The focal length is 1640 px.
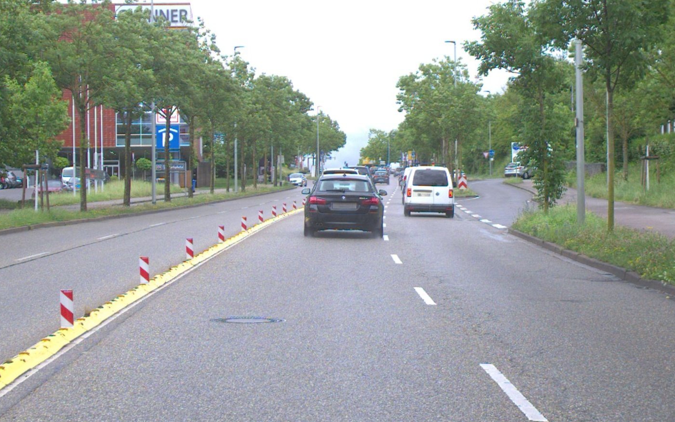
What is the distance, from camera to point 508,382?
12.0 meters

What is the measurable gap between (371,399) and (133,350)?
3310mm

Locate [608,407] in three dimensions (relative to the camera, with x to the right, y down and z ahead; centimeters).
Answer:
(181, 130, 1104)

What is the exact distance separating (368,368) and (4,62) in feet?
102

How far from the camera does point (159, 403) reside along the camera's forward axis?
10.8m

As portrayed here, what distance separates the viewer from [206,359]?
13149 millimetres

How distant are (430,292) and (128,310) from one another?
4760mm

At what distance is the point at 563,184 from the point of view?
42.6 meters

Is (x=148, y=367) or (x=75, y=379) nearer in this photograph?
(x=75, y=379)

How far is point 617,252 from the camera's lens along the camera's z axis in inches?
1140

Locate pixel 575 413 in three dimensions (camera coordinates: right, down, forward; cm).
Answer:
(153, 130, 1065)

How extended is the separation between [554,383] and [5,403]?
402 centimetres

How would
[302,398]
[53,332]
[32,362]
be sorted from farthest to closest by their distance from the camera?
[53,332]
[32,362]
[302,398]

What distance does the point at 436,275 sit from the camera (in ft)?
80.9

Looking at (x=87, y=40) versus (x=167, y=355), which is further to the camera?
(x=87, y=40)

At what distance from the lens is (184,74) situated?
6852cm

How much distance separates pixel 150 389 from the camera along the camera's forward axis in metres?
11.3

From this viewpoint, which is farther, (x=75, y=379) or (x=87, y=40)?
(x=87, y=40)

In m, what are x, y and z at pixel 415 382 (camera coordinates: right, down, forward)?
(0.57, 1.24, 12.03)

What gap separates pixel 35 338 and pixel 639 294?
935 centimetres

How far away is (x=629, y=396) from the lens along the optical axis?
11.6m

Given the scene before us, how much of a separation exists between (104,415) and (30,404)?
2.28ft

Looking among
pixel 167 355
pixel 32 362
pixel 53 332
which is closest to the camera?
pixel 32 362
